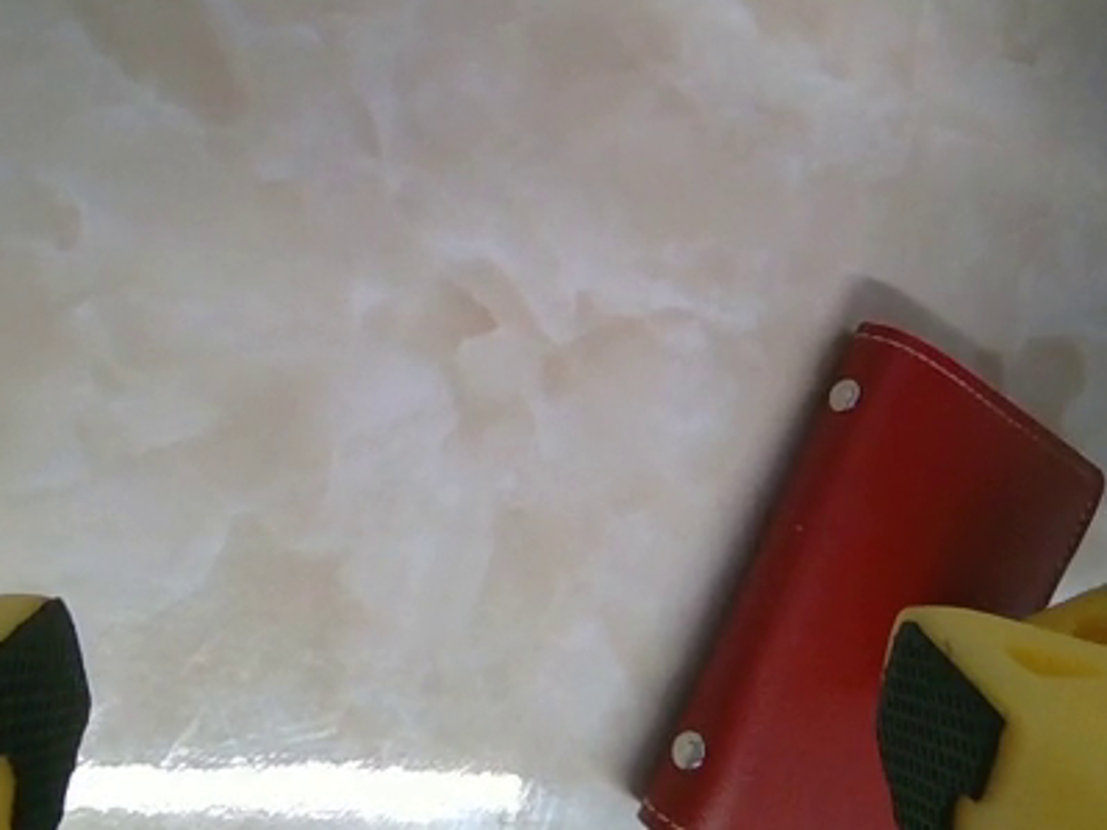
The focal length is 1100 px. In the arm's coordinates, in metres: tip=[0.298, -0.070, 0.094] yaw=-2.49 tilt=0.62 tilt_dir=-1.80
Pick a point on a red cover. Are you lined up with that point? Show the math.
Red cover: pixel (928, 495)
Where the gripper would land if lowered straight down: (216, 444)
Error right in the picture ~ 0.135 m
Error up in the picture ~ -0.021 m
Picture right, in the arm's axes = (cos(yaw), sin(yaw)) = (cos(-2.49), sin(-2.49)) = (-0.795, -0.606)
Picture up, in the arm's axes = (-sin(yaw), cos(yaw)) = (0.606, -0.795)
Move = error right * picture right + error up * picture up = 0.135 * (-0.795, -0.606) + (-0.021) * (0.606, -0.795) = (-0.120, -0.065) m
Target = tip + move = (0.298, -0.070) + (-0.120, -0.065) = (0.178, -0.135) m
Distance to move = sqrt((-0.120)**2 + (-0.065)**2) = 0.136 m
Lined up (within 0.02 m)? 0.136 >= 0.02, so no
